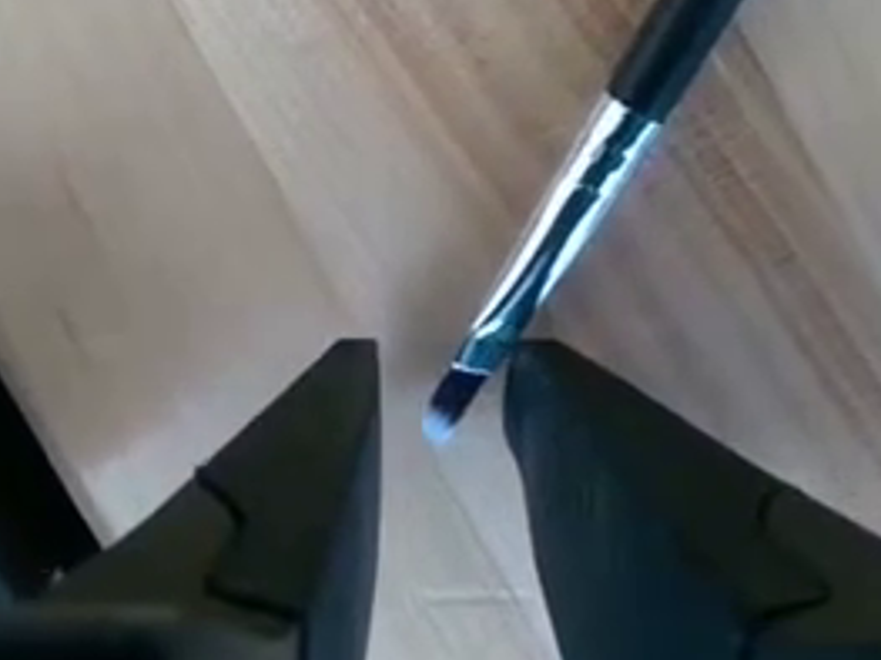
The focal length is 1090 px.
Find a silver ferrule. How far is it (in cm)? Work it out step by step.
Position in the image: (618, 139)
Endpoints: (478, 371), (631, 111)
Size in the image = √((631 − 478)² + (371 − 111)²) = 302 px
Actual size ≈ 2.5 cm
Distance from the camera = focal length × actual size ÷ size in the image = 1090 × 2.5 ÷ 302 = 9.0 cm
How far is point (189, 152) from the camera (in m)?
0.09
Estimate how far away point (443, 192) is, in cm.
8.8
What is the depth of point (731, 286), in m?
0.08
